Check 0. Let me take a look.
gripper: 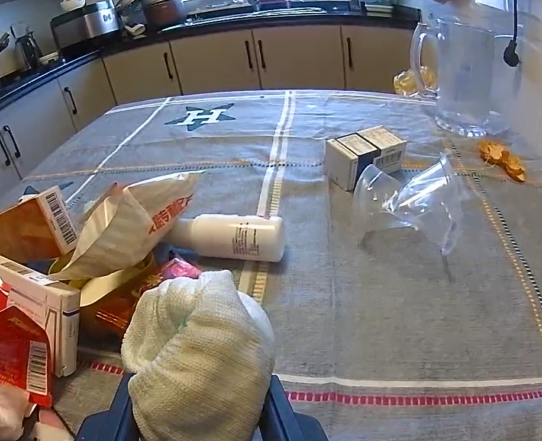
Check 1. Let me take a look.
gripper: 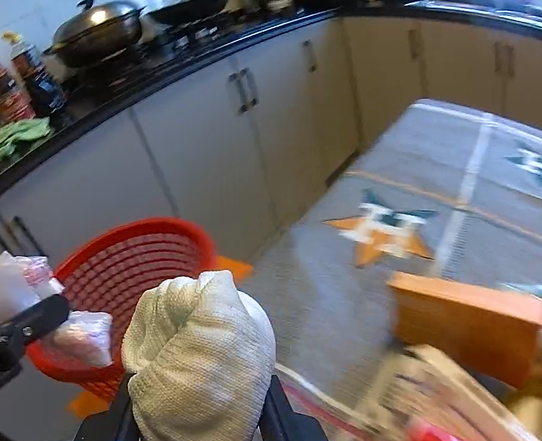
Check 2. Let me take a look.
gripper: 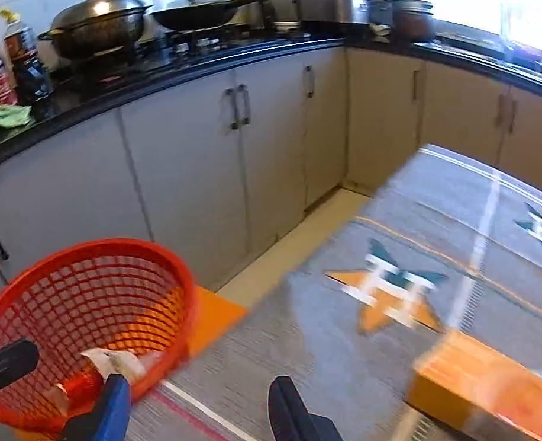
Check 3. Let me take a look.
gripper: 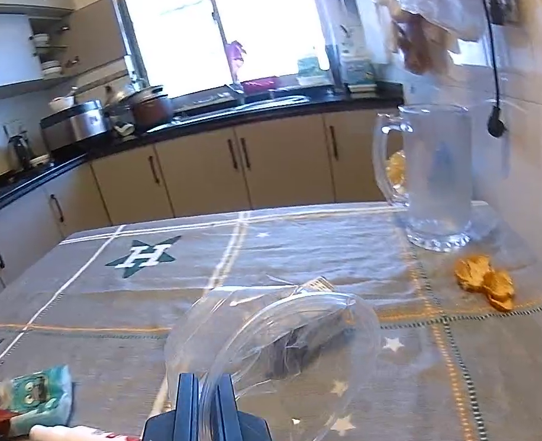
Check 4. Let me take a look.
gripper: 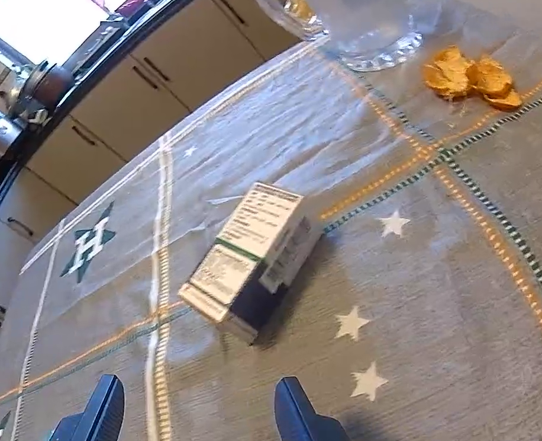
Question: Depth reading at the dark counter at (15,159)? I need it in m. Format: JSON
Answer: {"answer_m": 1.36}

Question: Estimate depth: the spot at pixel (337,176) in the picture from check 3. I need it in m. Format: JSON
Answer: {"answer_m": 1.50}

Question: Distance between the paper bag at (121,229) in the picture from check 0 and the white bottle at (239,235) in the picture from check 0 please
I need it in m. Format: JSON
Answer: {"answer_m": 0.08}

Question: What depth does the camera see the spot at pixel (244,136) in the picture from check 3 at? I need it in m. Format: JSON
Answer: {"answer_m": 1.49}

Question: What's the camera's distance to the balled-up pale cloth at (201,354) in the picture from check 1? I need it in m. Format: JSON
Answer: {"answer_m": 0.09}

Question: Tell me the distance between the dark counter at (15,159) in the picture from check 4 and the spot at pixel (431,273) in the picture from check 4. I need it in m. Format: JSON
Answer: {"answer_m": 1.75}

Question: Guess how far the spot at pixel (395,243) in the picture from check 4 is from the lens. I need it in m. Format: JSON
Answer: {"answer_m": 0.18}

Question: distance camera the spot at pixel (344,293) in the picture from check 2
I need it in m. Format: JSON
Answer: {"answer_m": 0.28}

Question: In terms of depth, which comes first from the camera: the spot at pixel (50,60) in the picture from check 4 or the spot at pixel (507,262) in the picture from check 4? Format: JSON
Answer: {"answer": "spot at pixel (507,262) in the picture from check 4"}

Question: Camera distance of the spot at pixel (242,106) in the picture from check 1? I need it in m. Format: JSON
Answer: {"answer_m": 1.11}

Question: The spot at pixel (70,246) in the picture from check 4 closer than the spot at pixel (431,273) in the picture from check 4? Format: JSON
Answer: {"answer": false}

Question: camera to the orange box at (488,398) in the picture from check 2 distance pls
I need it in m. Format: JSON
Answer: {"answer_m": 0.16}

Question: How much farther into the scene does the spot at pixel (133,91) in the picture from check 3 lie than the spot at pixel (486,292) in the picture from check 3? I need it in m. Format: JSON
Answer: {"answer_m": 1.59}

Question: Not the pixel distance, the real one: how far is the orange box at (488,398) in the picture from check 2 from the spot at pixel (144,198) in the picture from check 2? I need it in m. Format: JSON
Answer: {"answer_m": 0.86}

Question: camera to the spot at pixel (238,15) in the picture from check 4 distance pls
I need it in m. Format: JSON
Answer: {"answer_m": 1.20}

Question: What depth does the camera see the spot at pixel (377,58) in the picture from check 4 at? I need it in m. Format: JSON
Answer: {"answer_m": 0.28}

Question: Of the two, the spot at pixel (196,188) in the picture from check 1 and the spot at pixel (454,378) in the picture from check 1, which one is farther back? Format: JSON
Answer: {"answer": "spot at pixel (196,188) in the picture from check 1"}

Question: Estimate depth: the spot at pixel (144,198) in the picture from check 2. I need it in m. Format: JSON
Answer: {"answer_m": 0.88}

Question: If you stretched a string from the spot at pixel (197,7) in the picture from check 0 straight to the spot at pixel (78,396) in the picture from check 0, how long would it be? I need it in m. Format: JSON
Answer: {"answer_m": 2.20}

